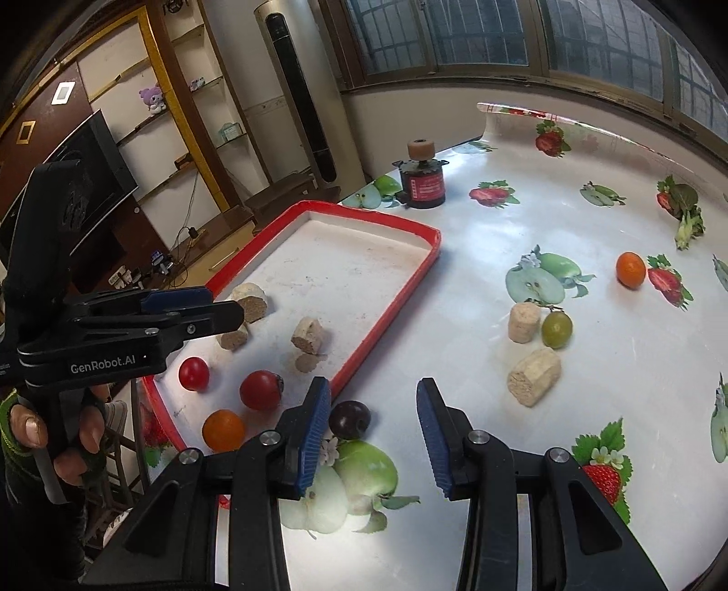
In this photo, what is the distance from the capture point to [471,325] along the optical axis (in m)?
0.22

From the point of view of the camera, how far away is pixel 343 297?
0.872 feet

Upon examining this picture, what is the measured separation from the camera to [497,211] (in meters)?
0.32

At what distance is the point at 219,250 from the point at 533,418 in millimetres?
1803

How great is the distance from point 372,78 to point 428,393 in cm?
216.4

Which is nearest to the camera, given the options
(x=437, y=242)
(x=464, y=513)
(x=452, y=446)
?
(x=452, y=446)

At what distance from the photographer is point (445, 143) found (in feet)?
4.57

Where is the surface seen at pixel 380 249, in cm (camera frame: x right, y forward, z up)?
(1.0, 29.9, 6.9)

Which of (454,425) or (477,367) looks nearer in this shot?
(454,425)

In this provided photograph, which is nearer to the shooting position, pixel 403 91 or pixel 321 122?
pixel 403 91

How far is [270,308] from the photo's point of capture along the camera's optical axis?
0.28 m

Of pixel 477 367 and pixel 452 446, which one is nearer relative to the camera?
pixel 452 446

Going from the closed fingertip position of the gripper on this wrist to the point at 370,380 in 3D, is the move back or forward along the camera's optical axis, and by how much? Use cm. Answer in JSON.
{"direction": "forward", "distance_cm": 8.2}

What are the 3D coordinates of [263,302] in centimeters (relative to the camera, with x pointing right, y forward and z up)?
(-10.6, 26.1, 1.0)

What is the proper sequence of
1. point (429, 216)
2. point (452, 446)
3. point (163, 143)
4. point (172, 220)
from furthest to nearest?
point (172, 220)
point (163, 143)
point (429, 216)
point (452, 446)

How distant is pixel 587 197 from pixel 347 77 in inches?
77.32

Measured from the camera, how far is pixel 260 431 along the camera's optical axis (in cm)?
19.6

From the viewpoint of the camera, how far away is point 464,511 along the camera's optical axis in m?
0.13

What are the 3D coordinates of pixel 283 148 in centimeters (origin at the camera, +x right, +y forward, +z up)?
(-66.9, 180.6, 125.7)

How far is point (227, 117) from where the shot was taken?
142.7 centimetres

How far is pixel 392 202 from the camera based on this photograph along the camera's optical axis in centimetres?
38.1

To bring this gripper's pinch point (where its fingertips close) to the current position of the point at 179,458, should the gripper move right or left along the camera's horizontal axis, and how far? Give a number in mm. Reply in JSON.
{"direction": "left", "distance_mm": 57}

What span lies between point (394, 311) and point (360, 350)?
4.6 centimetres

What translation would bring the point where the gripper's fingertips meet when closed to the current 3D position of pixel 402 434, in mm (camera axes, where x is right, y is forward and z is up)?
(20, 48, -46)

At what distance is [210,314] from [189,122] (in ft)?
6.47

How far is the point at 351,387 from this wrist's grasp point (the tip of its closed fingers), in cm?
8.5

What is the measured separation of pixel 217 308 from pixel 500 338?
202 mm
